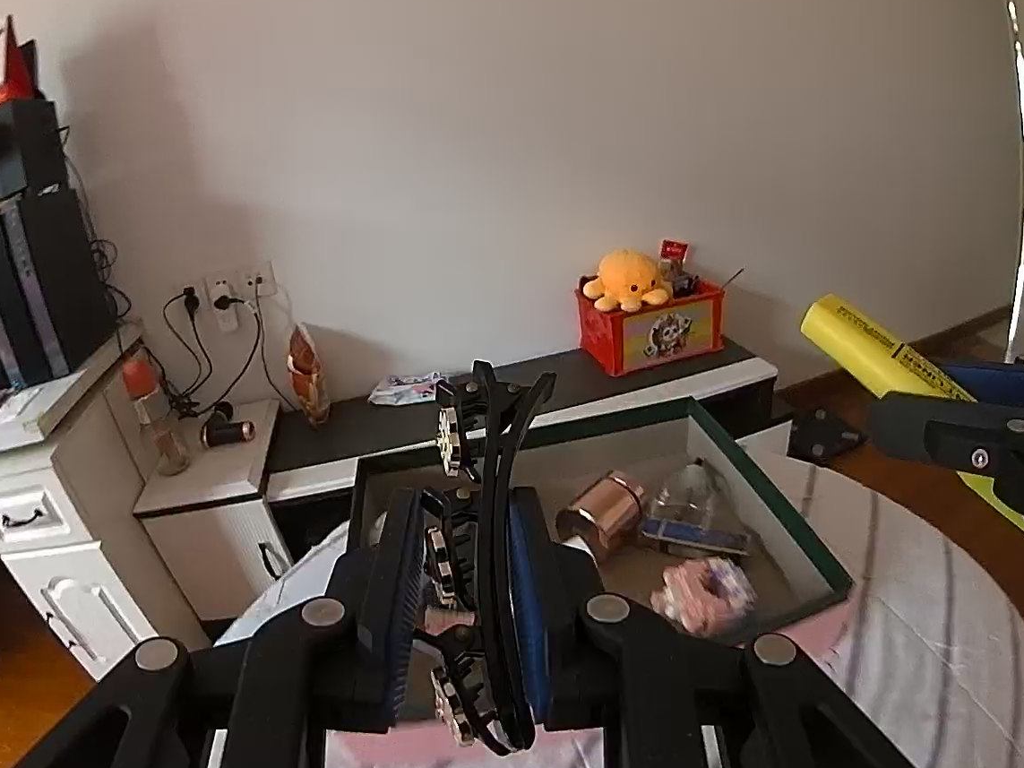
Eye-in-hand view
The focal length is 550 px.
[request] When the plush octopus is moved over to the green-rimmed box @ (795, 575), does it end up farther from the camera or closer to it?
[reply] closer
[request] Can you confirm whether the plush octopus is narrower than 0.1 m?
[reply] Nope
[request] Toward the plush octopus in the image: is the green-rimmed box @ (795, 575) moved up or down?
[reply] up
